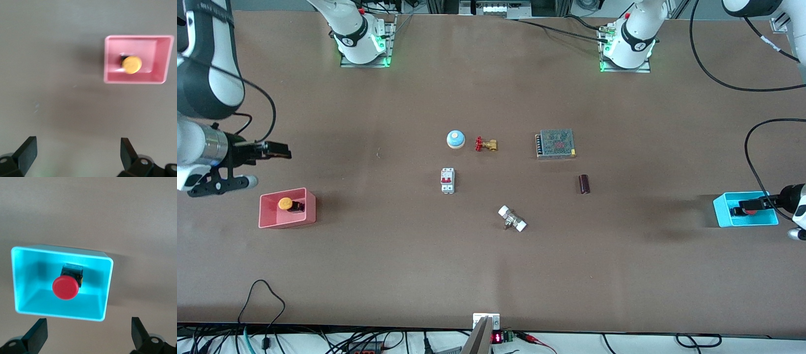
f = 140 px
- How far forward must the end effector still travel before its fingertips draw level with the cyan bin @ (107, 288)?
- 55 mm
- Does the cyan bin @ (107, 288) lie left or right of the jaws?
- right
